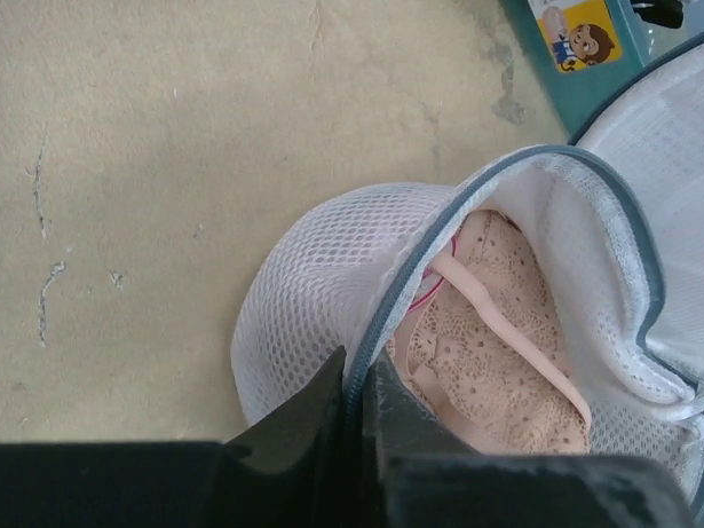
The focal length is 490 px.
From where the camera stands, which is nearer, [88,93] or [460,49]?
[88,93]

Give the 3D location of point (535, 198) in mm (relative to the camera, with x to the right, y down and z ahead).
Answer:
(68, -24, 177)

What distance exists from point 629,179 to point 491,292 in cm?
7.3

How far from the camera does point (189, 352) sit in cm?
21.4

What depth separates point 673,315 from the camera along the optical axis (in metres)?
0.17

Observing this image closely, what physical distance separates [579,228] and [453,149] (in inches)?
5.89

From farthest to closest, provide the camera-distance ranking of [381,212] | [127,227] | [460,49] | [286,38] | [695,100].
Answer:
[460,49] → [286,38] → [127,227] → [381,212] → [695,100]

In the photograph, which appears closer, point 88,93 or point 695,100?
point 695,100

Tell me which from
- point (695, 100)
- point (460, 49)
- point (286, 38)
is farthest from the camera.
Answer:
point (460, 49)

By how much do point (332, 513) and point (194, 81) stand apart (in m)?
0.19

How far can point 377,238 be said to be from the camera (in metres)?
0.17

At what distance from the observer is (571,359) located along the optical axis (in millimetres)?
211

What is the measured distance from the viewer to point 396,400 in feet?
0.33

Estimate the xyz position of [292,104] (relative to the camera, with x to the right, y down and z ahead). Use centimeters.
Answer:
(-2.9, -7.8, 24.4)

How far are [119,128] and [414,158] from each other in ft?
0.51

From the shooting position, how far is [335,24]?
10.20 inches

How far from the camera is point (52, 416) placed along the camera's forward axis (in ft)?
0.61

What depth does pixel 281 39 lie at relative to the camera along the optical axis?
0.24 meters

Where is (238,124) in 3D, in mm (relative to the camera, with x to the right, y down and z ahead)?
(-51, -63, 228)

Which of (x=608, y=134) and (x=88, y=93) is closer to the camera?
(x=608, y=134)

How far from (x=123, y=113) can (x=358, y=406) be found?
0.518 feet

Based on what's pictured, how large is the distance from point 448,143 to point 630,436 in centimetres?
19.1

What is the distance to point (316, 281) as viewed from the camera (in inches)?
6.43
